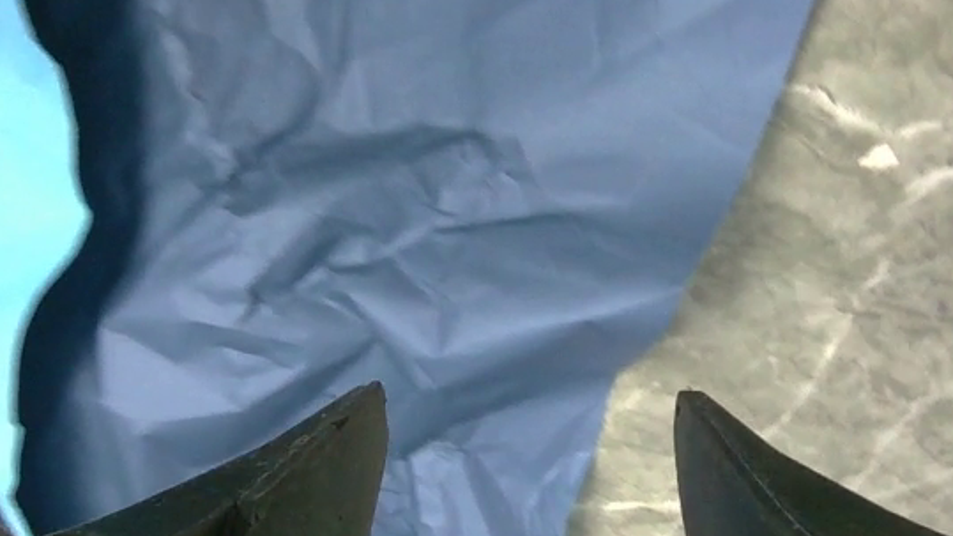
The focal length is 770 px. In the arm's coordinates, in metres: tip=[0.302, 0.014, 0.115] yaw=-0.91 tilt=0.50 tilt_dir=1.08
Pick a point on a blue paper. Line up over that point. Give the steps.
Blue paper: pixel (423, 92)
Where the gripper would land: (613, 236)
Offset right in the image ~ -0.060 m
Offset up in the image ~ 0.043 m
Image right, in the arm's axes = (cos(yaw), sin(yaw)) = (cos(-0.91), sin(-0.91)) = (0.614, -0.790)
Image up, in the arm's axes = (-sin(yaw), cos(yaw)) = (0.790, 0.614)
Move = offset right * image right + offset up * image up = -0.060 * (0.614, -0.790) + 0.043 * (0.790, 0.614) = (-0.003, 0.074) m
New position = tip + move = (0.302, 0.014) + (-0.003, 0.074) = (0.299, 0.088) m
Length of the move = sqrt((-0.003)**2 + 0.074**2) = 0.074 m
Lined up to begin with (within 0.02 m)? 0.074 >= 0.02, so no
